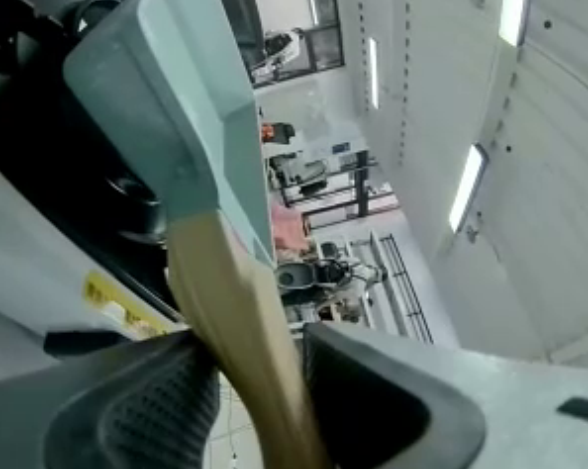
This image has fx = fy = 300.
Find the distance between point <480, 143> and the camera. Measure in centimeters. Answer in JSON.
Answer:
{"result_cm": 254.8}
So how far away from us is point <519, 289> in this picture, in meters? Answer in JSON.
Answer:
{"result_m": 2.774}
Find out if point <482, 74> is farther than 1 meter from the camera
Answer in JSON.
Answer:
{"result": true}
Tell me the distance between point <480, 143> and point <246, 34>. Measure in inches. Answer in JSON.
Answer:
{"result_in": 97.0}
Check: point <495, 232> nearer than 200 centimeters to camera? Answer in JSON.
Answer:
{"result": false}
